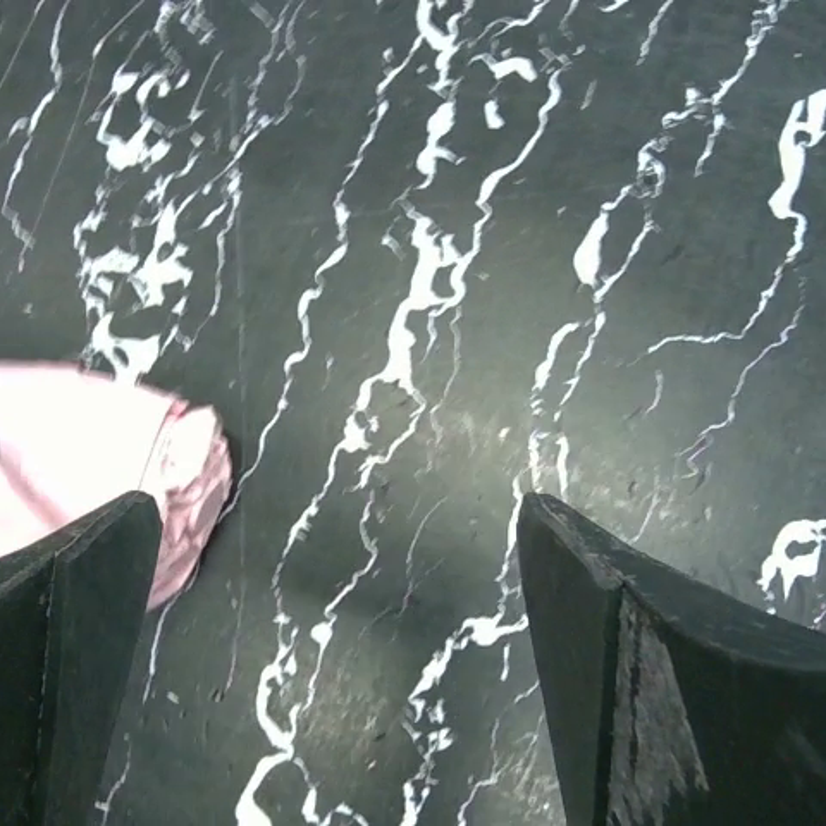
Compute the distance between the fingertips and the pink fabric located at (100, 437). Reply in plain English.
The pink fabric lies roughly 97 mm from the fingertips.
